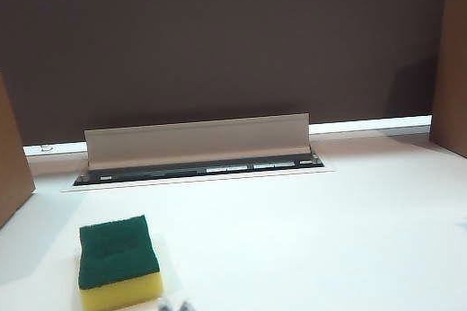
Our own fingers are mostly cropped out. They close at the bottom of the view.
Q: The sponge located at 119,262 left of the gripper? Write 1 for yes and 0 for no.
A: 1
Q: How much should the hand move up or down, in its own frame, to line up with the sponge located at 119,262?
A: down 0.200 meters
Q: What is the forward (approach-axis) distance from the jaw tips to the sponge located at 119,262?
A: 0.203 meters
